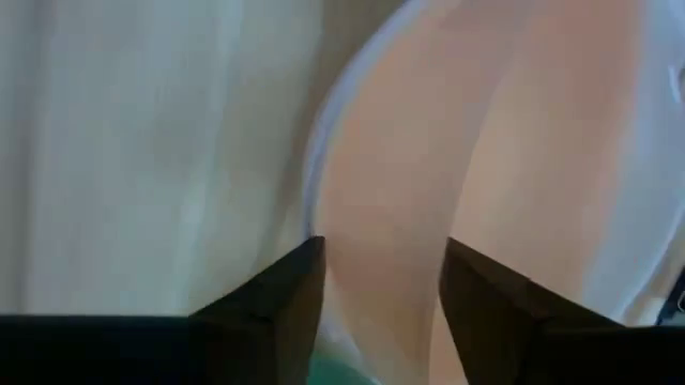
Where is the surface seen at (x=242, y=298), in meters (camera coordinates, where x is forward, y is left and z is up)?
(0.066, 0.020, -0.020)

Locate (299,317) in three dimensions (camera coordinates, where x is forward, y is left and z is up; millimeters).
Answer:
(73, 10, -25)

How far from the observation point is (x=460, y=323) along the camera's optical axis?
86 millimetres

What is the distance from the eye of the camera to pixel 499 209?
0.565 ft

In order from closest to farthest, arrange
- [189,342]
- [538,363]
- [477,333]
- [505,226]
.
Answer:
[189,342] < [538,363] < [477,333] < [505,226]

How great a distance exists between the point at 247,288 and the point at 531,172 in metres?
0.16

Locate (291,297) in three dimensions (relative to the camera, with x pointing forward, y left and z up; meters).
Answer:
(0.067, 0.011, -0.020)

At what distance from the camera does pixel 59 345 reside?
1.39 inches

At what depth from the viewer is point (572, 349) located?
0.161 ft

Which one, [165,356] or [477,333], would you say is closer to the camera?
[165,356]

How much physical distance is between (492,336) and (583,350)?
25 millimetres

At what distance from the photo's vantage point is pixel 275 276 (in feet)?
0.25

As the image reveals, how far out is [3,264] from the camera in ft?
0.50

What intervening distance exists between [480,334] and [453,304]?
14 millimetres

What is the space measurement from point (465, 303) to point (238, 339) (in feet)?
0.19

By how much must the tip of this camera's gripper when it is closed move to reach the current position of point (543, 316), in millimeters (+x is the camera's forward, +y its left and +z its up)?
(-50, -24, -2)

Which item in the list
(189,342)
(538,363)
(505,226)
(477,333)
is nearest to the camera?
(189,342)

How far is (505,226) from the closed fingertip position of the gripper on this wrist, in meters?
0.10

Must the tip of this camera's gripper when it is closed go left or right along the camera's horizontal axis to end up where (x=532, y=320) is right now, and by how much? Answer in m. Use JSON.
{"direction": "right", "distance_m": 0.022}

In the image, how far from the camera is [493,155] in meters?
0.16

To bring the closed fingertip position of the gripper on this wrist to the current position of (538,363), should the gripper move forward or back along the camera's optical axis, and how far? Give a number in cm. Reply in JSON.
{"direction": "back", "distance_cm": 5.3}

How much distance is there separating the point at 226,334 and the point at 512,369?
0.05 m

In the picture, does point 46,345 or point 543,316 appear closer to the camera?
point 46,345

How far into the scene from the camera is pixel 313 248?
0.09m

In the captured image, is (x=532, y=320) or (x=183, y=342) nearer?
(x=183, y=342)

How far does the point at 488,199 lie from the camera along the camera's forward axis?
16.9 centimetres
